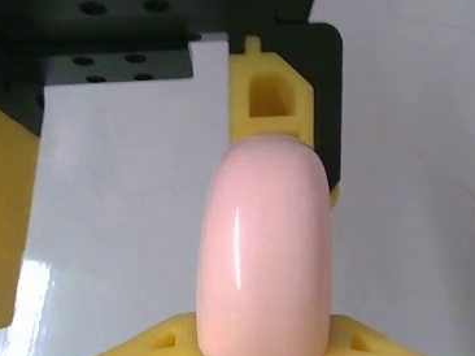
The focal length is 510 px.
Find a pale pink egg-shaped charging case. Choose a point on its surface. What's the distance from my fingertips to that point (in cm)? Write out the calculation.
Where the fingertips would meet: at (266, 348), depth ≈ 9.4 cm
Pale pink egg-shaped charging case: at (264, 298), depth ≈ 6.7 cm
Forward = object depth − fingertip depth = 6.7 − 9.4 = -2.7 cm
Right of the fingertips ≈ -0.1 cm
Down from the fingertips ≈ -1.6 cm
Distance = √(forward² + right² + down²) = √((-2.7)² + (-0.1)² + (-1.6)²) = 3.1 cm
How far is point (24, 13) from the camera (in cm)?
12.9
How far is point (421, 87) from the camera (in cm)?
48.4
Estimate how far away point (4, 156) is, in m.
0.129
